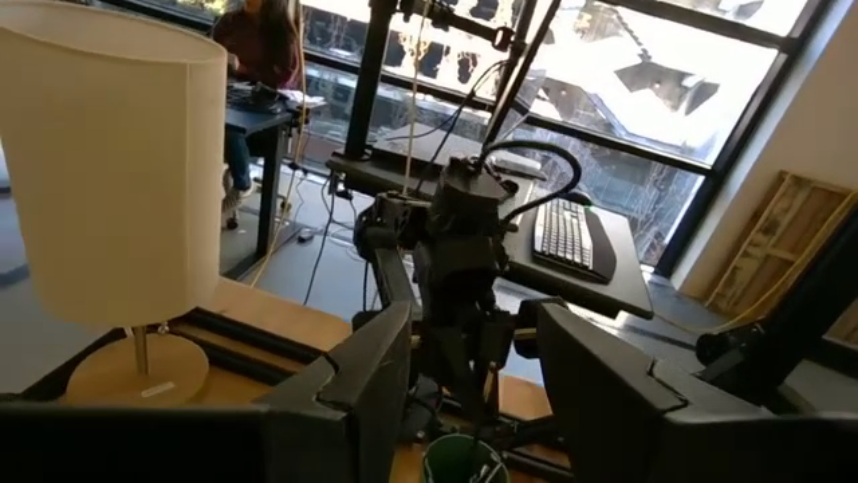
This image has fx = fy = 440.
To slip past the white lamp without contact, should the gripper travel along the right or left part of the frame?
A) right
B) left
A
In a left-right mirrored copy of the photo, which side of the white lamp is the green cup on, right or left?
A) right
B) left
B
